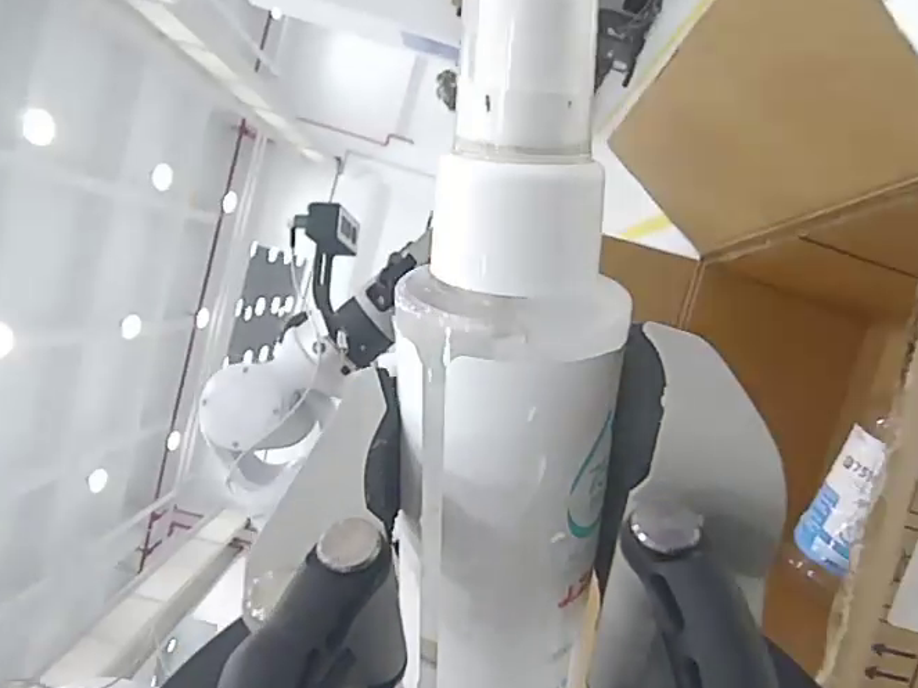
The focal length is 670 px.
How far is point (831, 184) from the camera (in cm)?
32.8
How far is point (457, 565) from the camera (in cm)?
11.6
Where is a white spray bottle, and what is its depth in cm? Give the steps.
Pixel: (511, 326)
Endpoints: (398, 344), (623, 344)
Size in the image = 623 - 398 = 225 px
Physical size ~ 3.5 cm
Depth = focal length * physical size / size in the image = 670 * 3.5 / 225 = 10.4 cm
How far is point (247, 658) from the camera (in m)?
0.070
